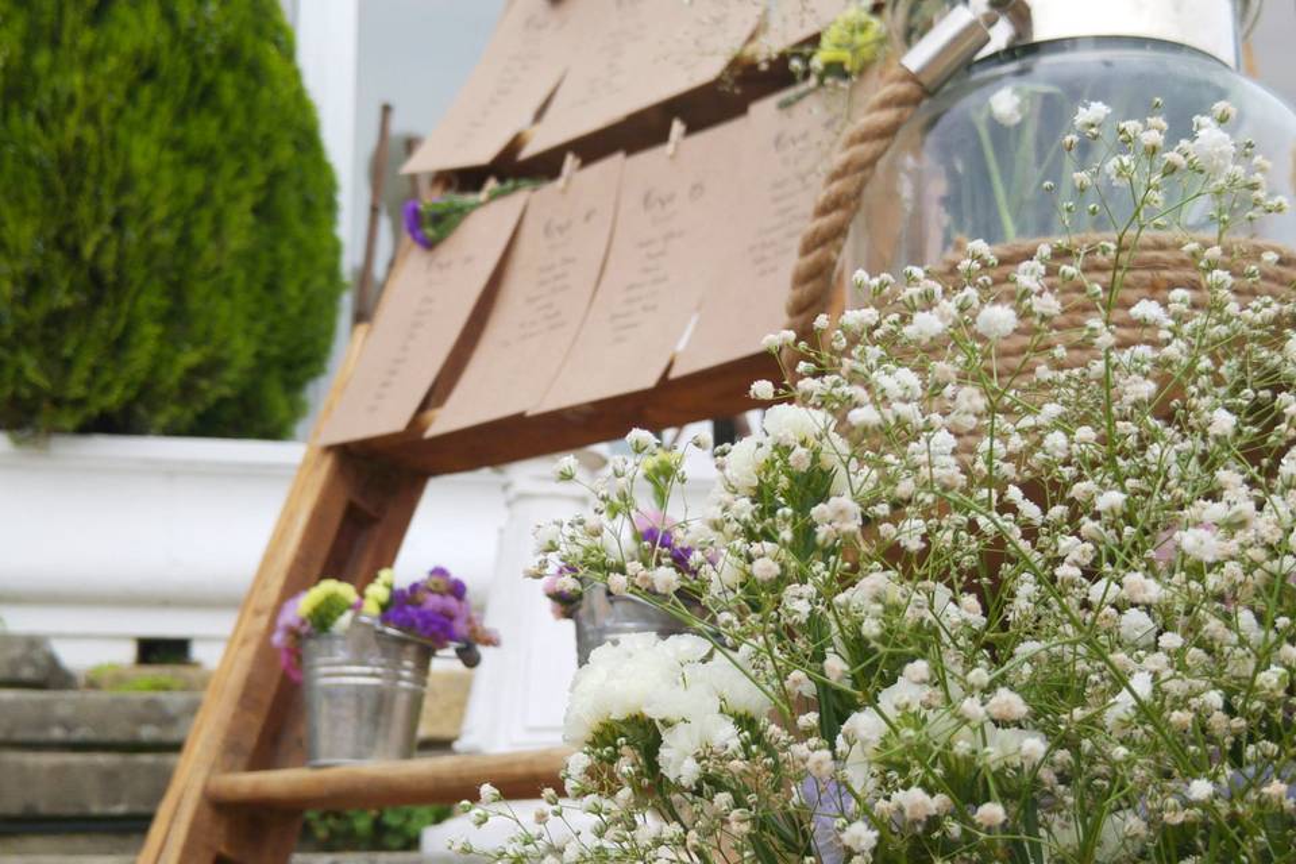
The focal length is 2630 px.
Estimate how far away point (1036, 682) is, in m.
1.09
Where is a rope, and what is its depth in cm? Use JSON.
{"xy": [847, 193], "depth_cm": 134.3}
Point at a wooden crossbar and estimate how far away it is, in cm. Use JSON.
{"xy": [393, 780], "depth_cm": 166.7}
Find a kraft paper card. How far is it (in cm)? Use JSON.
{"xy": [652, 267], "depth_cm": 172.8}
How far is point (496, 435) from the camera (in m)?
1.79
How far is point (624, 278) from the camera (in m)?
1.75
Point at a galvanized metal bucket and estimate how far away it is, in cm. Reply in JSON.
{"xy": [363, 694], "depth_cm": 184.0}
